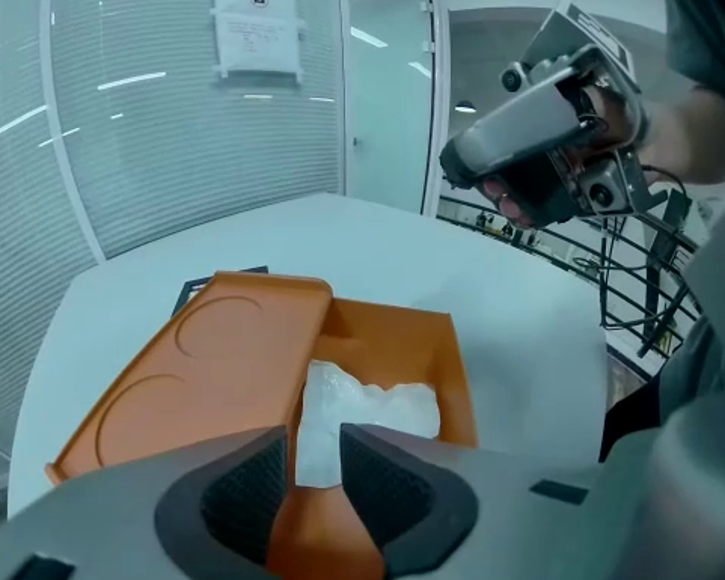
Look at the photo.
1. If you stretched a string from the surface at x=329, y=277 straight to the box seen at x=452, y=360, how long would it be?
~24.9 centimetres.
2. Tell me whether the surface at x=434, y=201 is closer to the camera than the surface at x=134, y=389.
No.
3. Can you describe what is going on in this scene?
A gripper's dark fingers are pointed at an open orange box on a white table, with a crumpled white item inside the box and an orange lid resting across its side. On the right, a person's hand holds another handheld device fitted with cameras. Behind the table are glass partitions with horizontal stripes and a view past a railing.
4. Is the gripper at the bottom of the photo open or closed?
It is open.
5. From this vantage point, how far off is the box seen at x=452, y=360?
~19.5 centimetres.
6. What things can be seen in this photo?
An orange box and lid, a crumpled white item, a white table, gripper fingers, a hand holding a device with cameras, glass partitions, a posted sheet of paper and a railing.
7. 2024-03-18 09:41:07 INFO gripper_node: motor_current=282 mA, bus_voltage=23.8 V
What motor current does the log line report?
282 mA
